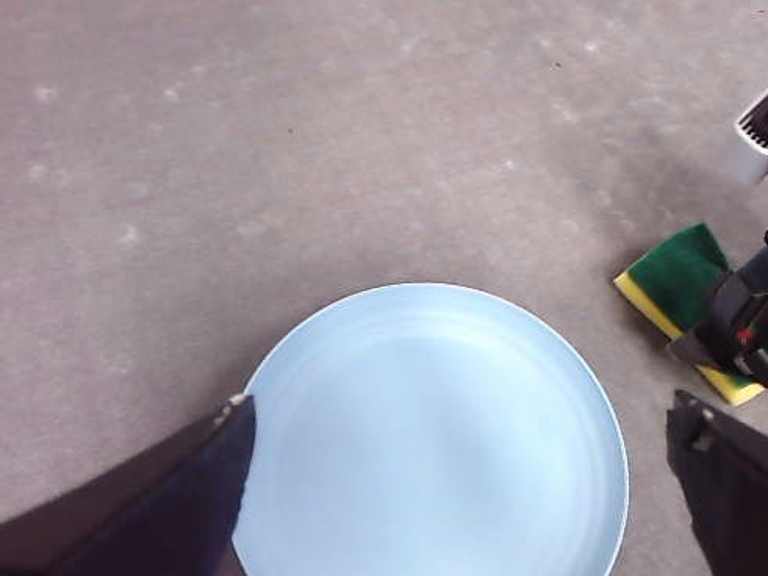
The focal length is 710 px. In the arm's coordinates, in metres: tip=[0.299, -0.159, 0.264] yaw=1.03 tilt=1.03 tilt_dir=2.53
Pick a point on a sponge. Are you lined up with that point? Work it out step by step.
Sponge: at (667, 284)
Spot straight below the gripper: below the image
Error right in the image: about 0.148 m
Error up in the image: about 0.212 m
Image right, in the arm's axes = (cos(yaw), sin(yaw)) = (cos(1.03), sin(1.03)) = (0.515, 0.857)
Image up, in the arm's axes = (-sin(yaw), cos(yaw)) = (-0.857, 0.515)
Move = error right * image right + error up * image up = 0.148 * (0.515, 0.857) + 0.212 * (-0.857, 0.515) = (-0.105, 0.236) m
Goal = tip + move = (0.299, -0.159) + (-0.105, 0.236) = (0.194, 0.077) m
Length of the move = sqrt((-0.105)^2 + 0.236^2) = 0.258 m
Lined up (within 0.02 m)? 0.258 >= 0.02, so no
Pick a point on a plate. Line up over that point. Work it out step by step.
Plate: at (435, 500)
Spot straight below the gripper: below the image
Error right in the image: about 0.012 m
Error up in the image: about 0.084 m
Image right, in the arm's axes = (cos(yaw), sin(yaw)) = (cos(1.03), sin(1.03)) = (0.515, 0.857)
Image up, in the arm's axes = (-sin(yaw), cos(yaw)) = (-0.857, 0.515)
Move = error right * image right + error up * image up = 0.012 * (0.515, 0.857) + 0.084 * (-0.857, 0.515) = (-0.066, 0.054) m
Goal = tip + move = (0.299, -0.159) + (-0.066, 0.054) = (0.233, -0.105) m
Length of the move = sqrt((-0.066)^2 + 0.054^2) = 0.085 m
Already lined up (within 0.02 m)? 0.085 >= 0.02, so no
